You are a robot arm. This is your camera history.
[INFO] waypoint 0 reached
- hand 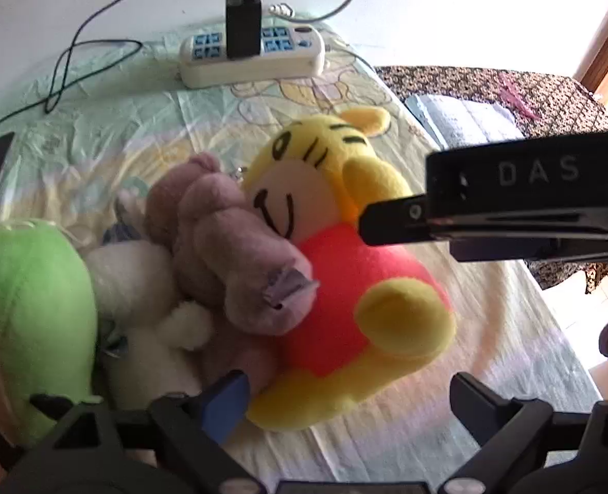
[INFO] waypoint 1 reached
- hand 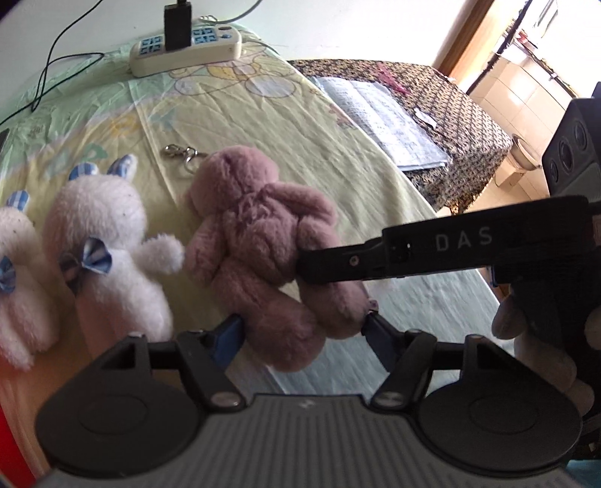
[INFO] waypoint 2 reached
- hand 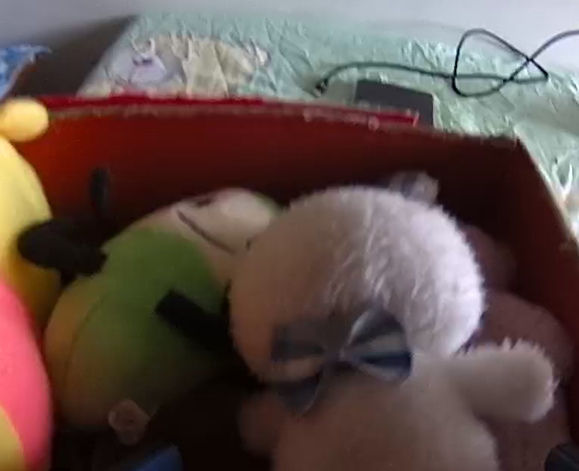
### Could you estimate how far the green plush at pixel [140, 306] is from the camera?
Depth: 175 millimetres.

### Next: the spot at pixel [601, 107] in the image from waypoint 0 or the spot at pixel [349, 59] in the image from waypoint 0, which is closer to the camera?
The spot at pixel [349, 59] in the image from waypoint 0 is nearer the lens.

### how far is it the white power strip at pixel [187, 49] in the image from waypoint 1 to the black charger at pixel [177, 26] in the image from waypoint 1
They're about 42 millimetres apart.

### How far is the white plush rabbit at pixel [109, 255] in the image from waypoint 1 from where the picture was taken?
The camera is 123 millimetres from the white plush rabbit at pixel [109, 255] in the image from waypoint 1.

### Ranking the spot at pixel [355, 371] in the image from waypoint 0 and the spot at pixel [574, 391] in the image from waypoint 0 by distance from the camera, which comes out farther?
The spot at pixel [574, 391] in the image from waypoint 0 is further.

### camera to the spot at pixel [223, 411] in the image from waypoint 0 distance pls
Roughly 108 millimetres.

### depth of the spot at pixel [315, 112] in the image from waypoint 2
235 millimetres, roughly.

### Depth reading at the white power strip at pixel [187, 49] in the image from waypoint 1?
Approximately 279 millimetres.

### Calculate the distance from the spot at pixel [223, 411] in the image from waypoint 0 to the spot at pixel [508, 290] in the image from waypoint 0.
The distance is about 258 millimetres.

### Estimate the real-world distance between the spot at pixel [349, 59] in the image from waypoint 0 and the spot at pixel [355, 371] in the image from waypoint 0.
They're about 408 millimetres apart.

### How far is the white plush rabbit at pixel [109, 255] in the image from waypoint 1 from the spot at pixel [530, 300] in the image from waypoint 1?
About 208 millimetres apart.

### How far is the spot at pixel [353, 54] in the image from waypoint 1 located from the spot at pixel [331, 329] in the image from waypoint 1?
Close to 849 millimetres.

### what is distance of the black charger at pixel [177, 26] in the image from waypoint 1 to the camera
About 239 millimetres from the camera.

